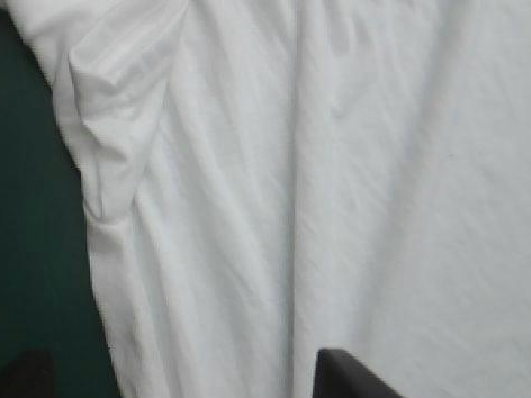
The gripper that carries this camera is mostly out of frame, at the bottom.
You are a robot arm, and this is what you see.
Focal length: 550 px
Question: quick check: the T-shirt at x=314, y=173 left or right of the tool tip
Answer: right

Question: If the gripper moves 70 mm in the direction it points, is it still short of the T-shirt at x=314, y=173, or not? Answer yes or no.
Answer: Yes.

